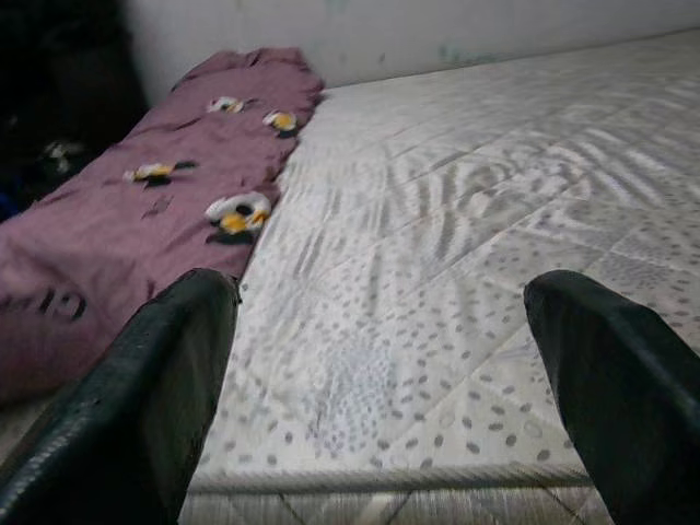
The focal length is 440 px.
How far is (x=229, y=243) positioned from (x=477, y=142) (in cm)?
44.5

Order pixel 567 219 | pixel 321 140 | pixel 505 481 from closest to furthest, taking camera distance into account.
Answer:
pixel 505 481, pixel 567 219, pixel 321 140

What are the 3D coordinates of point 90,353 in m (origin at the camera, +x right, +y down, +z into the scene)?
(-0.210, 0.078, 0.368)

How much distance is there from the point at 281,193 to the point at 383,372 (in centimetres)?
42.8

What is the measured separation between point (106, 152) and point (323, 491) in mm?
1026

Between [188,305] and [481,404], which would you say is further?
[481,404]

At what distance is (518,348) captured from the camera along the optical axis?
325mm

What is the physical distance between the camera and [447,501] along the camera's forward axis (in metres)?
0.25

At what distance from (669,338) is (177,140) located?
1.05m

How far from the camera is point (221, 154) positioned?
2.856ft

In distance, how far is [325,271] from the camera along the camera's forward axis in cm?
47.2

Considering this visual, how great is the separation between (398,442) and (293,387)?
0.09 m

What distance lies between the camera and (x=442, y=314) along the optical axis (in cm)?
37.5

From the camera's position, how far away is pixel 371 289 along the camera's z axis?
0.43 m

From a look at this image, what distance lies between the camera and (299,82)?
4.079ft

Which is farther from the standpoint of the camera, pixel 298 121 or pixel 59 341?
pixel 298 121

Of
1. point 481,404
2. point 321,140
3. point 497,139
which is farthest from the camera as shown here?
point 321,140

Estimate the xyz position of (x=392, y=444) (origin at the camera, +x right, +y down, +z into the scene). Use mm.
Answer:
(28, 116, 279)

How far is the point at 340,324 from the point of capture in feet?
1.28

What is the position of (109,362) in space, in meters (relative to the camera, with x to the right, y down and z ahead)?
(-0.032, 0.014, 0.061)

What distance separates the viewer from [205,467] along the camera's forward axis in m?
0.29

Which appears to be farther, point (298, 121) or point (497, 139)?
point (298, 121)

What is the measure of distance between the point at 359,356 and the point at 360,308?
0.201 feet
